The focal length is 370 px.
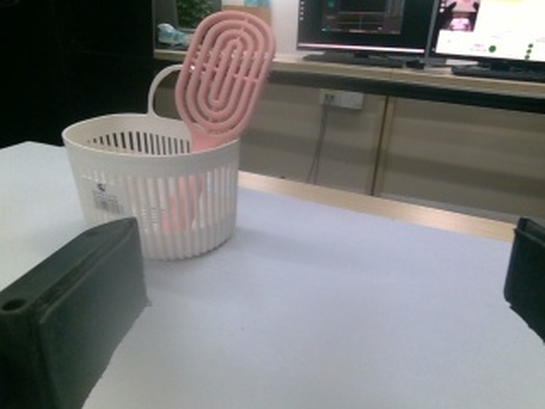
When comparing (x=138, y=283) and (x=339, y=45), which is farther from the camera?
(x=339, y=45)

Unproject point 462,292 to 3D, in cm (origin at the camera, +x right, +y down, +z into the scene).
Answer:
(15.6, 7.2, 29.6)

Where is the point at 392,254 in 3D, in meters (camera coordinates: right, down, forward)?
(0.114, 0.047, 0.345)

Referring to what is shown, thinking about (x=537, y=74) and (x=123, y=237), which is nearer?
(x=123, y=237)

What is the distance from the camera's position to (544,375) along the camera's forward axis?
0.733 ft

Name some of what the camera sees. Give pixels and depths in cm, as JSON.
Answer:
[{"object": "pink hairbrush", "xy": [222, 75], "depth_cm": 32.6}, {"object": "white slatted basket", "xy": [152, 195], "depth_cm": 29.7}]

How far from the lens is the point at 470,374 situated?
8.84 inches

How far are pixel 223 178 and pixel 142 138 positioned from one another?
0.446 ft

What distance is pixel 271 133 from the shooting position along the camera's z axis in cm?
161.9

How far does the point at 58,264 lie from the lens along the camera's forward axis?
6.4 centimetres

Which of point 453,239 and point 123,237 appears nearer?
point 123,237

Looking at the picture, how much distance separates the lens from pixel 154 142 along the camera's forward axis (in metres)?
0.404

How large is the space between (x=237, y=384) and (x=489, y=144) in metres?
1.396

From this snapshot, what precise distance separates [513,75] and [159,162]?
4.808 feet

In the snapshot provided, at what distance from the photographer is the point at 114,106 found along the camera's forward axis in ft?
4.977

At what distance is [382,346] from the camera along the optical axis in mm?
245

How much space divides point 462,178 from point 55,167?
53.28 inches

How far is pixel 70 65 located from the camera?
1452mm
